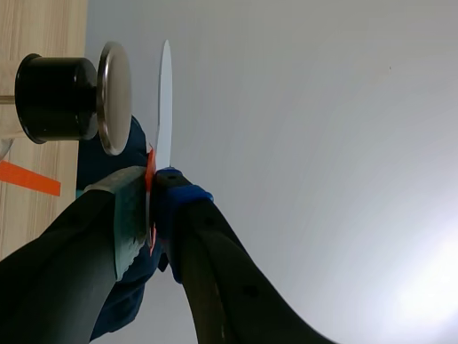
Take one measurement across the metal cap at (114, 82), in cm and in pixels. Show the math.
True size ≈ 4.8 cm
Edge pixels: (114, 42), (114, 155)
Size in pixels = 155 − 42 = 113 px
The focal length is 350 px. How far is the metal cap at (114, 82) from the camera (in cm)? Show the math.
Distance = focal length × true size ÷ size in pixels = 350 × 4.8 ÷ 113 = 14.9 cm
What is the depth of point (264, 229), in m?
1.250
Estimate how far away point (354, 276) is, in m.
1.346
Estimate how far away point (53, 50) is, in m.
0.452
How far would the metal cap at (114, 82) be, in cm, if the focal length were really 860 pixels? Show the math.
Distance = focal length × true size ÷ size in pixels = 860 × 4.8 ÷ 113 = 36.5 cm
